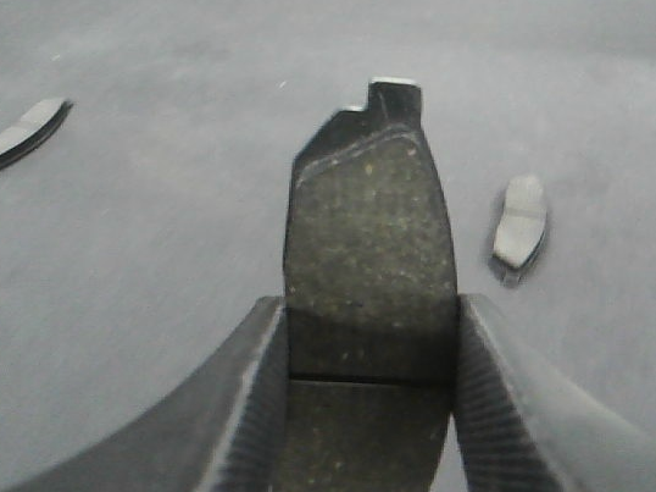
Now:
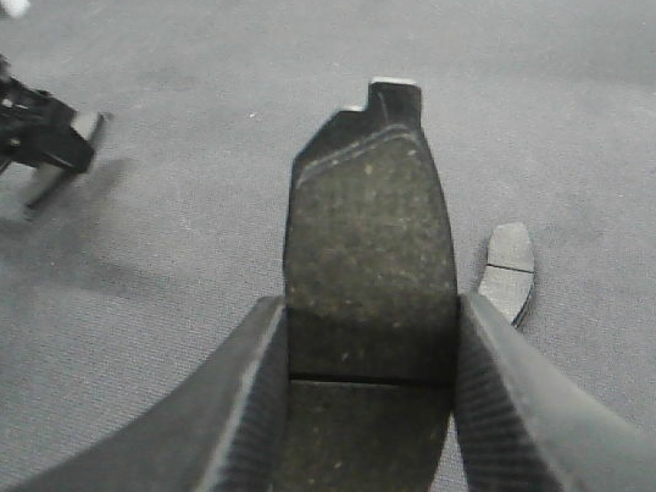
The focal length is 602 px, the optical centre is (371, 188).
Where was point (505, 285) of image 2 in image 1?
[520, 229]
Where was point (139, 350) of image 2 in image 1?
[192, 282]
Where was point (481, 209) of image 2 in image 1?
[497, 165]
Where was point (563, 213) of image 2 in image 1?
[573, 168]
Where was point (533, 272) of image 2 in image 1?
[545, 220]
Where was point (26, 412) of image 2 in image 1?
[93, 331]
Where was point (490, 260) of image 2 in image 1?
[506, 208]
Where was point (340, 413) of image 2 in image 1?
moved
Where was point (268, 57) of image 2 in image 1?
[295, 33]
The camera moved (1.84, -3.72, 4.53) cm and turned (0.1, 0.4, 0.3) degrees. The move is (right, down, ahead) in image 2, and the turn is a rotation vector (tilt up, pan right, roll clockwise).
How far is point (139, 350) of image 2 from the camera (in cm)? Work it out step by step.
Match in image 1: (192, 282)
Lens distortion: small
With the camera's turn undone = (192, 282) rotated by (-0.1, -0.4, -0.3) degrees = (188, 284)
Shift in y = 284 - 350 = -66 px
Pixels from centre = 284 - 188 = 96 px
Depth = (focal length × move down - pixels from centre × move ahead) / shift = (602 × (-3.72) - 96 × 4.53) / (-66) = (-2239.44 - 434.88) / (-66) = -2674.32 / (-66) = 40.5 cm
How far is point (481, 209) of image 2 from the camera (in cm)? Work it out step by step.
Match in image 1: (497, 165)
Lens distortion: small
With the camera's turn undone = (497, 165) rotated by (-0.1, -0.4, -0.3) degrees = (492, 165)
Shift in y = 165 - 209 = -44 px
Pixels from centre = 165 - 188 = -23 px
Depth = (focal length × move down - pixels from centre × move ahead) / shift = (602 × (-3.72) - (-23) × 4.53) / (-44) = (-2239.44 - (-104.19)) / (-44) = -2135.25 / (-44) = 48.5 cm
